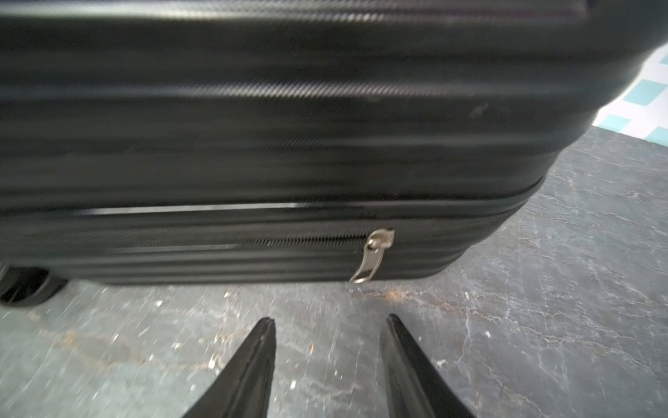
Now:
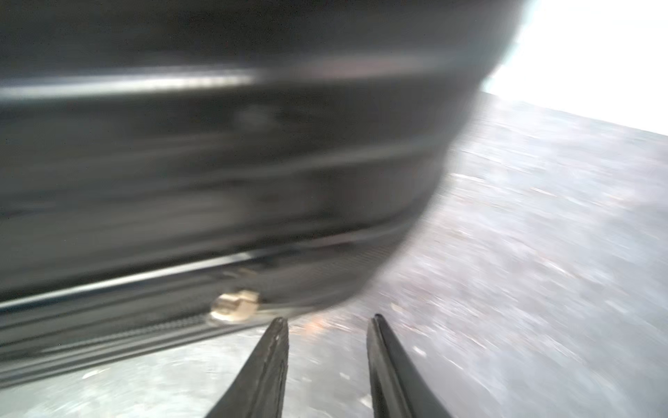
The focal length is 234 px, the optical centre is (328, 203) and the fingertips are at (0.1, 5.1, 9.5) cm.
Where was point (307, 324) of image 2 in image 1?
[387, 292]
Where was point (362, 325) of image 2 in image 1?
[435, 302]
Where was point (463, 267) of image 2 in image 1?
[532, 272]
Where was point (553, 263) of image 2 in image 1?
[627, 284]
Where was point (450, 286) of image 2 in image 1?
[518, 286]
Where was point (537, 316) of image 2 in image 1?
[606, 327]
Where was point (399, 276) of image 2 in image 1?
[471, 270]
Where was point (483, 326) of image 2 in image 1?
[550, 325]
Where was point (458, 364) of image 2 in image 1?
[524, 351]
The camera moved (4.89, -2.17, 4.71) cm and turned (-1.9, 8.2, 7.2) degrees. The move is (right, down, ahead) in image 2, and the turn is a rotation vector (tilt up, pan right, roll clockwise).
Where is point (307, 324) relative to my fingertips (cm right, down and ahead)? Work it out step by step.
In image 1: (387, 292)
Lens distortion: small
Corrected for the turn = (387, 292) rotated by (1.9, -8.2, -7.2) degrees = (362, 275)
Parallax in x = 362 − 307 = 55 px
Pixels from centre = 362 − 328 = 34 px
Depth = (focal length × move right − pixels from centre × move ahead) / parallax = (234 × 4.89 − 34 × 4.71) / 55 = (1144.26 − 160.14) / 55 = 984.12 / 55 = 17.9 cm
Right of the camera ≈ -1.6 cm
Down from the camera ≈ 8.6 cm
From the fingertips = (right, down, depth) − fingertips = (-1.6, 8.6, 17.9) − (0.1, 5.1, 9.5) = (-1.7, 3.5, 8.4) cm
Between the fingers? no
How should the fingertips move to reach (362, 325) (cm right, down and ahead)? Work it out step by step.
In image 1: (435, 302)
Lens distortion: small
Corrected for the turn = (435, 302) rotated by (1.9, -8.2, -7.2) degrees = (406, 277)
Parallax in y = 277 − 325 = -48 px
Pixels from centre = 277 − 203 = 74 px
Depth = (focal length × move down − pixels from centre × move ahead) / parallax = (234 × (-2.17) − 74 × 4.71) / (-48) = (-507.78 − 348.54) / (-48) = -856.32 / (-48) = 17.8 cm
Right of the camera ≈ 2.6 cm
Down from the camera ≈ 8.7 cm
From the fingertips = (right, down, depth) − fingertips = (2.6, 8.7, 17.8) − (0.1, 5.1, 9.5) = (2.5, 3.6, 8.3) cm
Between the fingers? no
